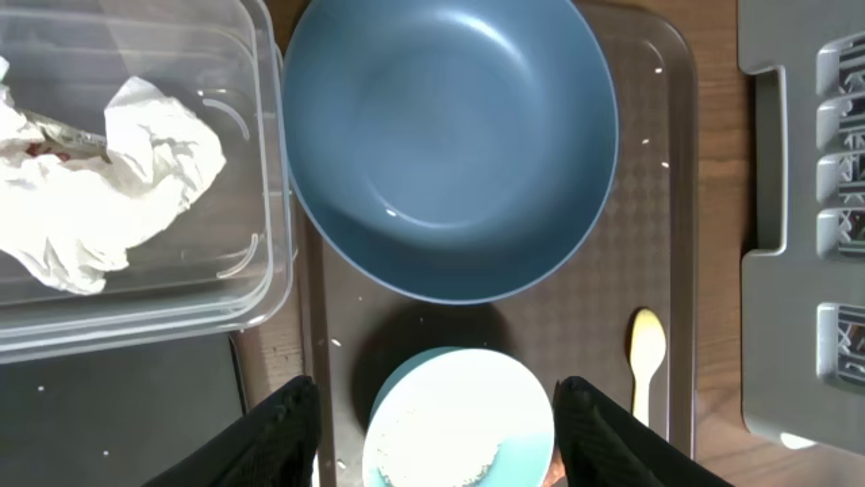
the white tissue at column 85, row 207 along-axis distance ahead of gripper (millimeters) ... 100
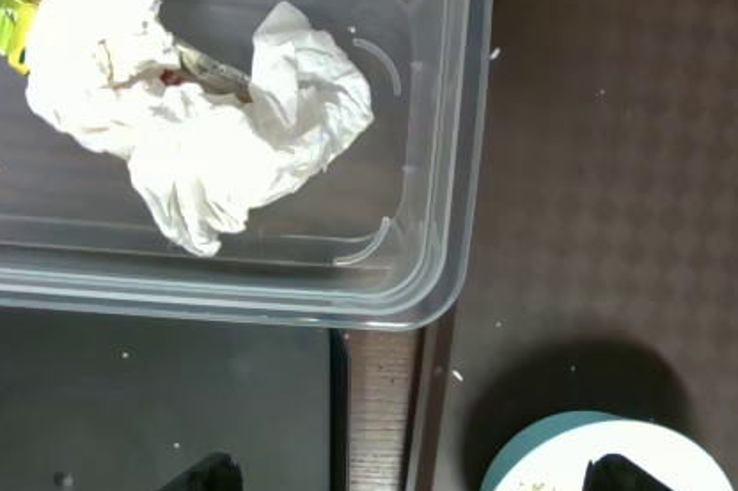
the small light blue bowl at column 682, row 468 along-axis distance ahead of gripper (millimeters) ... 119
